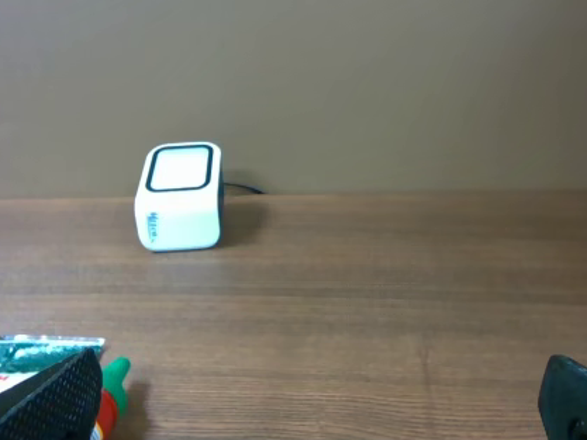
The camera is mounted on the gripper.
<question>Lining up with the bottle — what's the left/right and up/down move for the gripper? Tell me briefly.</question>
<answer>Roughly 136 millimetres to the left and 167 millimetres down.</answer>
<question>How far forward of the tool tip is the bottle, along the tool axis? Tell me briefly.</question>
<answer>Around 145 millimetres to go.</answer>
